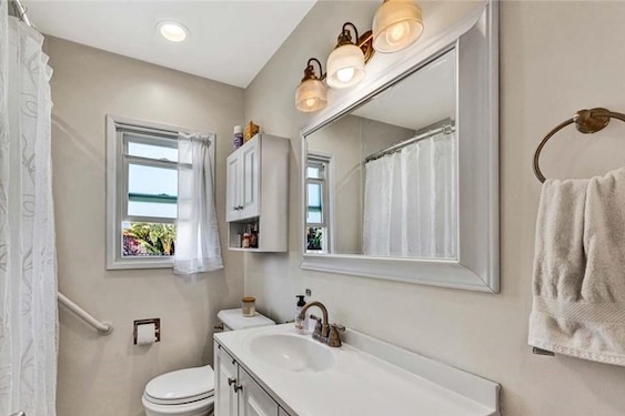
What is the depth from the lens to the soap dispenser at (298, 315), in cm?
143.8
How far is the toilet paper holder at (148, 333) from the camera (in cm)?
203.5
